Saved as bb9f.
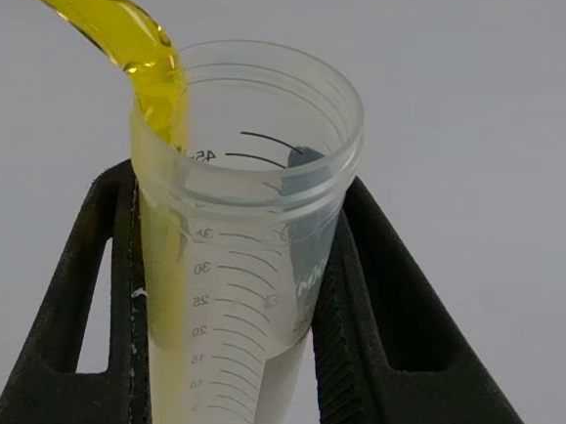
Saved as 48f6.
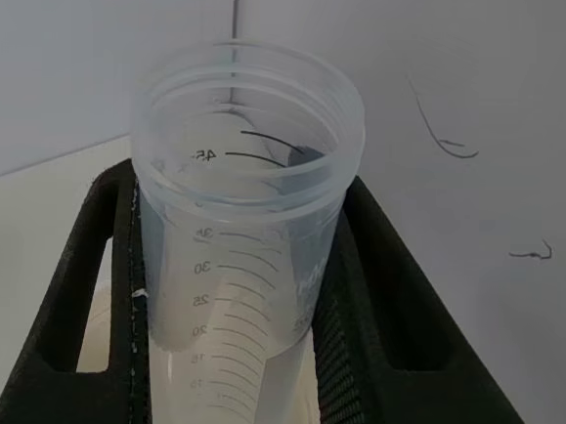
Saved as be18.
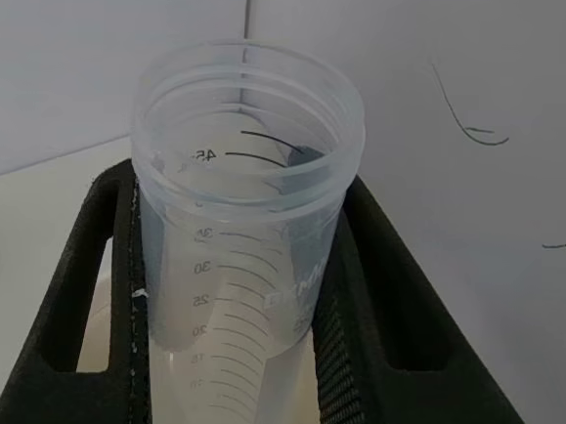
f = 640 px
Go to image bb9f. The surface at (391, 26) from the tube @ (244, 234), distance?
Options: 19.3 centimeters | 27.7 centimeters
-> 27.7 centimeters
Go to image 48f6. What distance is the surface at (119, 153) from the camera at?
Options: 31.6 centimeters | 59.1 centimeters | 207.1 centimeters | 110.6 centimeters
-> 31.6 centimeters
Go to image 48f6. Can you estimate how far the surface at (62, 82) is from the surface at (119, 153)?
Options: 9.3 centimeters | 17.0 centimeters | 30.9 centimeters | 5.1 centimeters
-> 5.1 centimeters
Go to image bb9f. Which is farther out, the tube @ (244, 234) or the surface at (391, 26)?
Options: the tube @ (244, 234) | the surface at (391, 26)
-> the surface at (391, 26)
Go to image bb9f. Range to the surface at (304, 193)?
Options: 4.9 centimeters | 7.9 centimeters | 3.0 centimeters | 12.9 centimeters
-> 12.9 centimeters
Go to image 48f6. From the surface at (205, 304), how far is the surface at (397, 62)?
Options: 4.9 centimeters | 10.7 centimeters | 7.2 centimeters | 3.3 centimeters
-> 10.7 centimeters
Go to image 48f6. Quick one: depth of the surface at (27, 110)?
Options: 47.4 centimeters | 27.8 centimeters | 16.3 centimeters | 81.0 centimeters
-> 27.8 centimeters
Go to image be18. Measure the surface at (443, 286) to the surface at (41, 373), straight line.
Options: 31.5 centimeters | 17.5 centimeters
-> 17.5 centimeters
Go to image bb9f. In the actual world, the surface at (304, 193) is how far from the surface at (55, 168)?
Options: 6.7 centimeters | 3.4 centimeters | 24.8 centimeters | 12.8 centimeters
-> 24.8 centimeters
